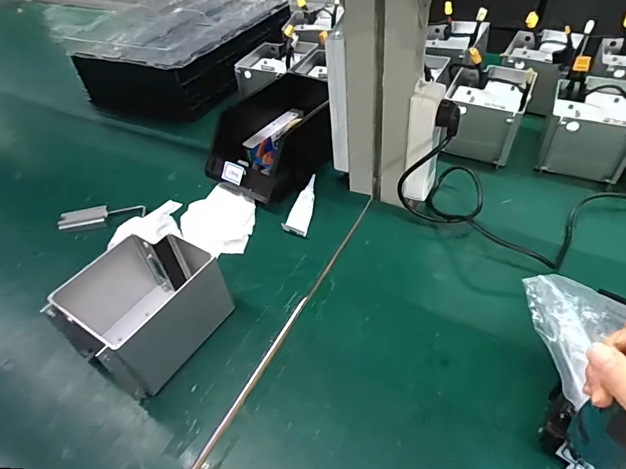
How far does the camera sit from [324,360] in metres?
0.51

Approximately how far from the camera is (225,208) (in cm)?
68.9

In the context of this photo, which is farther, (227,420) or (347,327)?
(347,327)

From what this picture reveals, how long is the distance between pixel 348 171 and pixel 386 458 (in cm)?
42.5

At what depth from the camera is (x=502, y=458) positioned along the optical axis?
1.377ft

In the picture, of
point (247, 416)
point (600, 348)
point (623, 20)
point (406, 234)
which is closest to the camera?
point (600, 348)

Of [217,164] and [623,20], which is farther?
[623,20]

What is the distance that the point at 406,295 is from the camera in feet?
1.88

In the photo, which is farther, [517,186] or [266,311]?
[517,186]

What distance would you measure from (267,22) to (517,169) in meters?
0.70

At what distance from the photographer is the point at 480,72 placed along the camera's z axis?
75.9 cm

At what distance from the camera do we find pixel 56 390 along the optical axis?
1.662 feet

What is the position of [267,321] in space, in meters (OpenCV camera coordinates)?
(-0.059, 0.112, 0.549)

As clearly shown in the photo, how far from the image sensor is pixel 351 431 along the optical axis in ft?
1.48

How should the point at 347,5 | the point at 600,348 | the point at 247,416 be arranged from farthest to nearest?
1. the point at 347,5
2. the point at 247,416
3. the point at 600,348

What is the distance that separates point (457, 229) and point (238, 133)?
0.41 meters

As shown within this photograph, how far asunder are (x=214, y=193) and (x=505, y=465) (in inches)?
21.77

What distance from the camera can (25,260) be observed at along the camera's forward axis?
0.68 m

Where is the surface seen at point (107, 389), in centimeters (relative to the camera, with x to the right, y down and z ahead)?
(-24.3, 18.3, 50.3)

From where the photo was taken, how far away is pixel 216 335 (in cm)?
54.1

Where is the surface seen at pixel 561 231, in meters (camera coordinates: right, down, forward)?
(0.367, -0.004, 0.630)

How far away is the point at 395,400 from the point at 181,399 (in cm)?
24.3

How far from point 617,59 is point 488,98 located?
0.29 meters
